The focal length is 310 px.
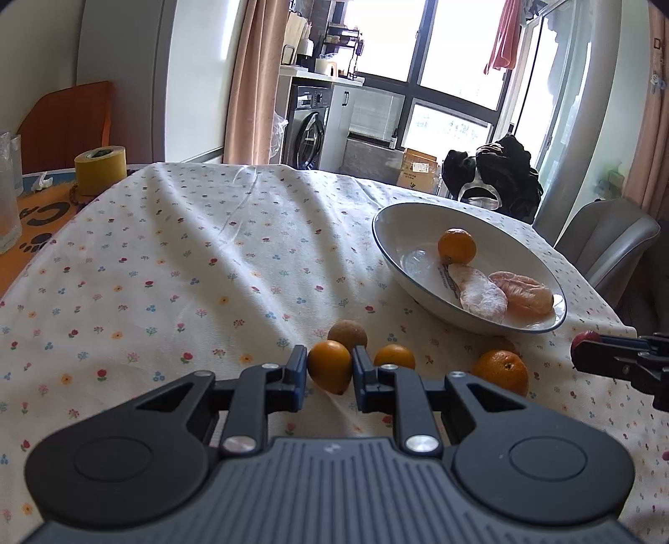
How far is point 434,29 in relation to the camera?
1889mm

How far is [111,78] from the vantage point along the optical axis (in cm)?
64.4

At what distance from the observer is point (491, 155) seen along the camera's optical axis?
1060mm

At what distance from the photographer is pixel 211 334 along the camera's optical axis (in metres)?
0.185

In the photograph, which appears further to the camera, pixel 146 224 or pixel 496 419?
pixel 146 224

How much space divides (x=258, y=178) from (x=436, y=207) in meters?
0.249

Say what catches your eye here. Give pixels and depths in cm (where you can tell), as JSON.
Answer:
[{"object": "grey chair", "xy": [606, 239]}, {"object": "brown kiwi", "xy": [347, 334], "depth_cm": 18.3}, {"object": "small orange", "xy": [329, 361], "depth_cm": 12.9}, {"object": "large orange", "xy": [501, 371], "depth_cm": 16.2}]

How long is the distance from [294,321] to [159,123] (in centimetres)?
83.9

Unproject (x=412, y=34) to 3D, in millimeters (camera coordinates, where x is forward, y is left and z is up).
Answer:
(2021, -707, 2135)

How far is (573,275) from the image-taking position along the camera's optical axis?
38.0cm

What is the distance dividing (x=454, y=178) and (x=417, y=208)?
3.120ft

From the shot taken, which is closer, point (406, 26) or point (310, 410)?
point (310, 410)

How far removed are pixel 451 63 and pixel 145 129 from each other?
96.66 inches

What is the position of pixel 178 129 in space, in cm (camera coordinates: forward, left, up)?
(78.7, 46.6, 45.4)

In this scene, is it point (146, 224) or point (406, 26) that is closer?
point (146, 224)

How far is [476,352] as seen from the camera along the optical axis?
21.6cm

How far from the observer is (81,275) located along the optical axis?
0.195m

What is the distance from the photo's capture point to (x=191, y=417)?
0.216 ft
